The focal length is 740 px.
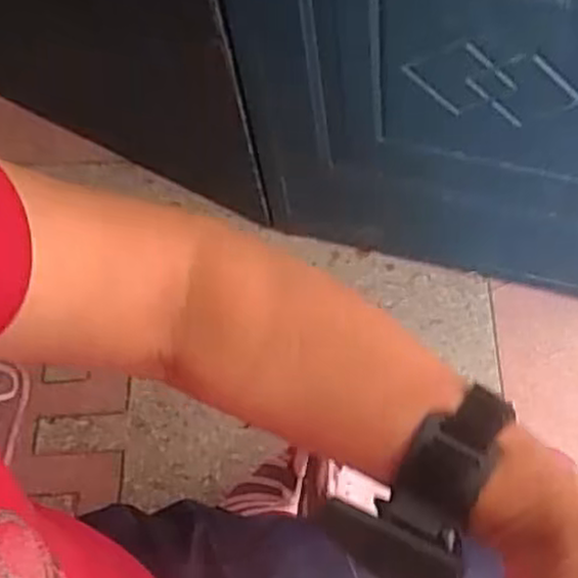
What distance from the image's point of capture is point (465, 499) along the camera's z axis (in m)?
0.288

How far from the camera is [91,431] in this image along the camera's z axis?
3.654 ft

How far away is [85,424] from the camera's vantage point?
1.123m

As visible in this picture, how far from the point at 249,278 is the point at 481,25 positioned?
0.658 m

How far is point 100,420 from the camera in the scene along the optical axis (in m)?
1.121

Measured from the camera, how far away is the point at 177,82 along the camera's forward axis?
1709 mm

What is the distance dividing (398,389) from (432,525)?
0.061 metres

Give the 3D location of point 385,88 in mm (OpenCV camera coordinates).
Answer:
(126, -240, 988)

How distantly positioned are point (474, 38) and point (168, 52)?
926mm

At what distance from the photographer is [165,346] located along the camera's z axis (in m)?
0.318

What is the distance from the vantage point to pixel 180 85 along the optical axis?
1.692m

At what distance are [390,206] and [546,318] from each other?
0.297m

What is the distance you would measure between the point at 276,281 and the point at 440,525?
0.124 m

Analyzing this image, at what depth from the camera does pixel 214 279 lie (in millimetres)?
320

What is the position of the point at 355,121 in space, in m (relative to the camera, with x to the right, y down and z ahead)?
(0.097, -0.218, 1.076)

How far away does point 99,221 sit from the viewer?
0.314m

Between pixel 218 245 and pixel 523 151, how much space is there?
0.726m

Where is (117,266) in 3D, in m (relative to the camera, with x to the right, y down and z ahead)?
(-0.064, -0.006, 0.309)
